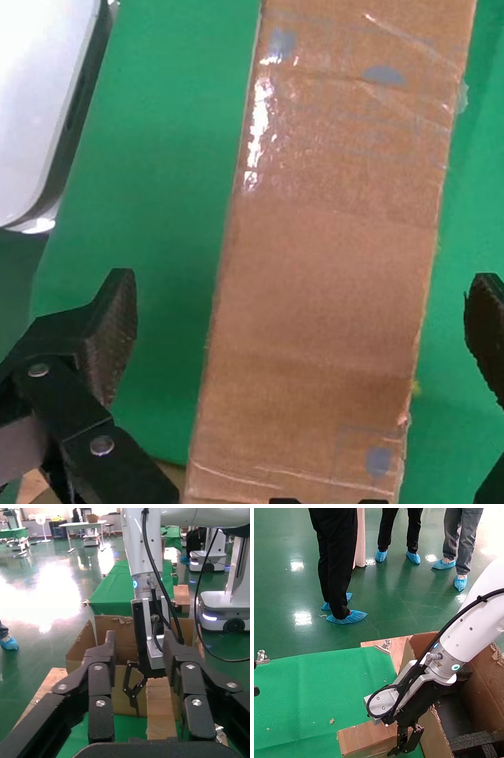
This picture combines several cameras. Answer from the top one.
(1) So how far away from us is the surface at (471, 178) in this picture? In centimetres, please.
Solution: 37.3
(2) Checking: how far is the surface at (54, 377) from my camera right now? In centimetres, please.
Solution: 10.1
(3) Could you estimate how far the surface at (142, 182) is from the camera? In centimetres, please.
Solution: 40.1
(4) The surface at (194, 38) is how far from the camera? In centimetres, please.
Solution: 39.8
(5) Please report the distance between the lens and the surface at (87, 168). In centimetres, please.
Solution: 40.7
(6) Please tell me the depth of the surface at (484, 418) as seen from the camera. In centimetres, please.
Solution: 36.1
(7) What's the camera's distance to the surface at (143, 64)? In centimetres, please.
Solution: 40.4
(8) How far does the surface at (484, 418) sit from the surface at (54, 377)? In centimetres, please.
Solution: 34.1
